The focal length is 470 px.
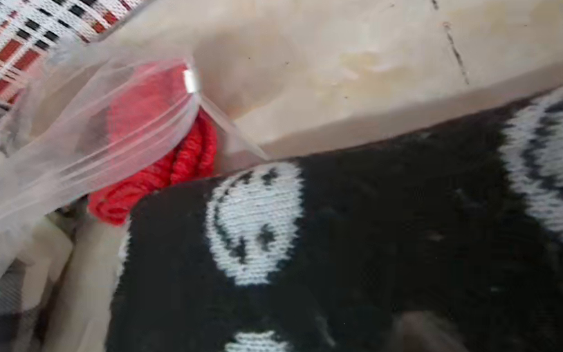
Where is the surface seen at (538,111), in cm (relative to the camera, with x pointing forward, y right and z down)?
(19.6, 8.9, -2.4)

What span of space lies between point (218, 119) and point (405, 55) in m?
0.152

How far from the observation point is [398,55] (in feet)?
1.020

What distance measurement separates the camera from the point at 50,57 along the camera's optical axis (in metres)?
0.688

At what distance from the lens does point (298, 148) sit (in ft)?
1.085

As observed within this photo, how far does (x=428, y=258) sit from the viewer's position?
19.3 centimetres

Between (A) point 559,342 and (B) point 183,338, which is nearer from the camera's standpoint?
(A) point 559,342

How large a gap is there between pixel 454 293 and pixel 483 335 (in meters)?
0.014

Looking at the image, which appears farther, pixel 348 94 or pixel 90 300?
pixel 90 300

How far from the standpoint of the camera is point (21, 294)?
0.397 metres

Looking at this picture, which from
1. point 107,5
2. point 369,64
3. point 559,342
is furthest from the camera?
point 107,5

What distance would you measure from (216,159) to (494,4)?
0.665 ft

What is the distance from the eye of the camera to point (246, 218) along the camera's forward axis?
0.247 meters

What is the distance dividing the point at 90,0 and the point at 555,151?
58.5cm

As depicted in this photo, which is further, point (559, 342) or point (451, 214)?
point (451, 214)

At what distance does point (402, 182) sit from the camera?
0.210 m

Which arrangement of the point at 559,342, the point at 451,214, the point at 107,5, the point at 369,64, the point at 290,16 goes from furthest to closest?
1. the point at 107,5
2. the point at 290,16
3. the point at 369,64
4. the point at 451,214
5. the point at 559,342

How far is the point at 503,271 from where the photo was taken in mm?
180

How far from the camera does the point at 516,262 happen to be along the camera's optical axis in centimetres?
17.9

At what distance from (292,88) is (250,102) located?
0.128ft

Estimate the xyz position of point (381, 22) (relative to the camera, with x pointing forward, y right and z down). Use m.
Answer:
(0.327, 0.064, -0.097)

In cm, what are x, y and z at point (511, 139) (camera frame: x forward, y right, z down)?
(19.6, 8.0, -1.5)

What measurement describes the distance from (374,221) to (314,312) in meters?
0.043
